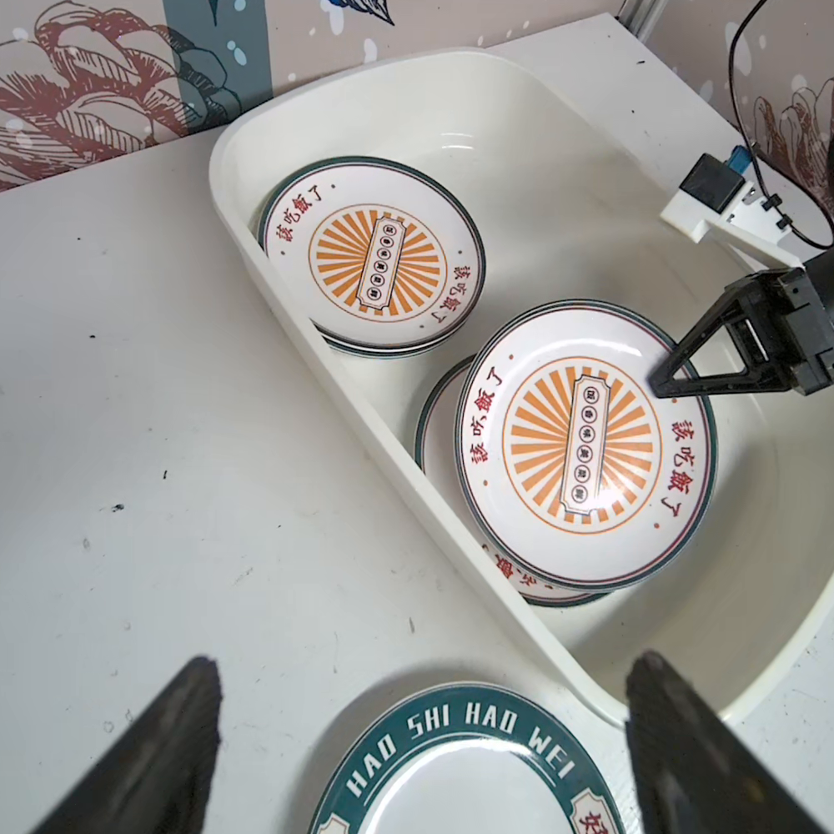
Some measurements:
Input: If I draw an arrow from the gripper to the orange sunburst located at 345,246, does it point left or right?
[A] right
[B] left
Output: B
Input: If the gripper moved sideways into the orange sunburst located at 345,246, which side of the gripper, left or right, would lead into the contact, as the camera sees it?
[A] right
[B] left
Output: B
